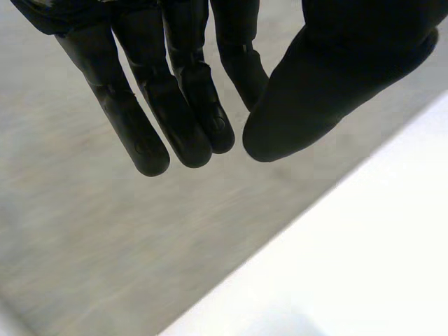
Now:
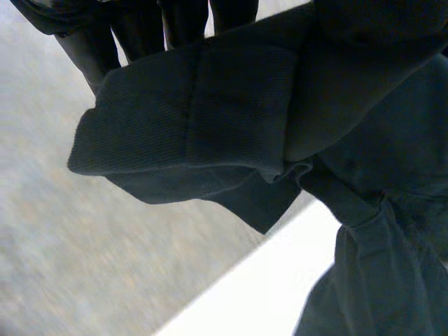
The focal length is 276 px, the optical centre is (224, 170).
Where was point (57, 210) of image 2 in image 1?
[59, 177]
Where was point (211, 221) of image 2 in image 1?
[238, 192]
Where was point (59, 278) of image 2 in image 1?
[65, 255]
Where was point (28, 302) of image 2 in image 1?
[33, 279]
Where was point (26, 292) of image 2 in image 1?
[31, 269]
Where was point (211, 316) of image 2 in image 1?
[237, 304]
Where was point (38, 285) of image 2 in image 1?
[43, 262]
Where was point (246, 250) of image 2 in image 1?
[281, 227]
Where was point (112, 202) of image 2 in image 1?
[120, 169]
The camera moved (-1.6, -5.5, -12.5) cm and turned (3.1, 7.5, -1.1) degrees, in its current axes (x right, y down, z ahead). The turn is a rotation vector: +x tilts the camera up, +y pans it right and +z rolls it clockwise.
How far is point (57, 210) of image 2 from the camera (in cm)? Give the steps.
Same point in image 1: (59, 177)
Lens distortion: small
Without the rotation = (59, 177) rotated by (-3.1, -7.5, 1.1) degrees = (5, 190)
Disparity in x = 5 - 57 = -52 px
Pixels from centre = 5 - 224 = -219 px
Depth = (focal length × move right - pixels from centre × move ahead) / disparity = (276 × (-1.6) - (-219) × (-12.5)) / (-52) = (-441.6 - 2737.5) / (-52) = -3179.1 / (-52) = 61.1 cm
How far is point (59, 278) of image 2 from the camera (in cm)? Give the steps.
Same point in image 1: (65, 255)
Lens distortion: small
Without the rotation = (65, 255) rotated by (-3.1, -7.5, 1.1) degrees = (7, 277)
Disparity in x = 7 - 59 = -52 px
Pixels from centre = 7 - 224 = -217 px
Depth = (focal length × move right - pixels from centre × move ahead) / disparity = (276 × (-1.6) - (-217) × (-12.5)) / (-52) = (-441.6 - 2712.5) / (-52) = -3154.1 / (-52) = 60.7 cm
